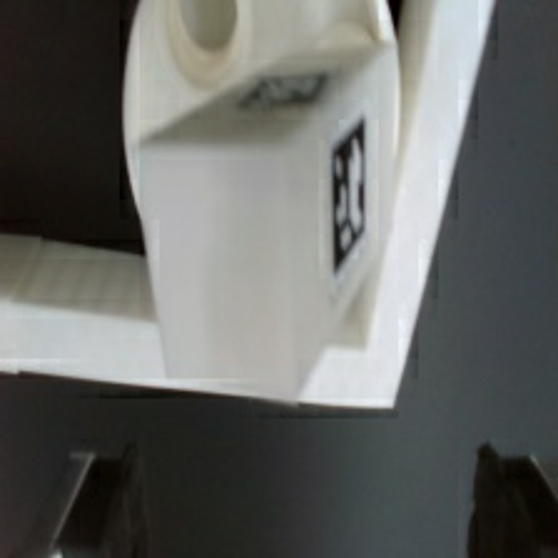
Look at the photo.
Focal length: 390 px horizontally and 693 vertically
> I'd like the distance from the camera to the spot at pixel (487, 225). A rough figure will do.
20 cm.
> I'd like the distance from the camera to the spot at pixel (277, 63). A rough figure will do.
15 cm.
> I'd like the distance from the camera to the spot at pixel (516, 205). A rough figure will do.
20 cm.
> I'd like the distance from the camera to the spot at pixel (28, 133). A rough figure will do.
17 cm.
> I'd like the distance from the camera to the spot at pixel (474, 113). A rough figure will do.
18 cm.
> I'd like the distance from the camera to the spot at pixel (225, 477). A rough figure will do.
24 cm.
